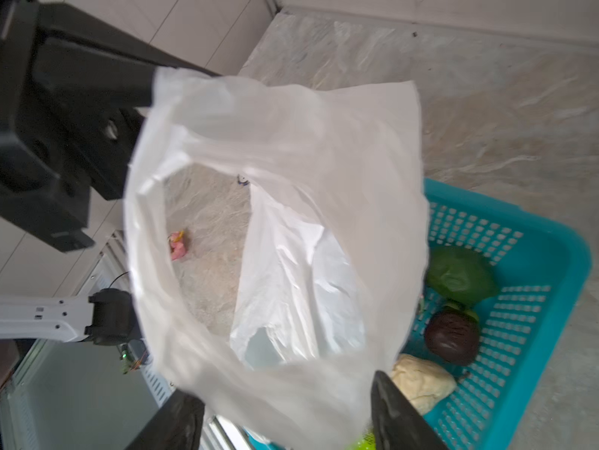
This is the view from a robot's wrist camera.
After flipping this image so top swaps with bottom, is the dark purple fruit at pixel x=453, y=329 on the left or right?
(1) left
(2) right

(2) right

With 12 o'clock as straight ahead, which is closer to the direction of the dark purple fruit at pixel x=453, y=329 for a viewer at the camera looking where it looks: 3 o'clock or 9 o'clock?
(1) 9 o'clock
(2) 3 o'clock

(2) 3 o'clock

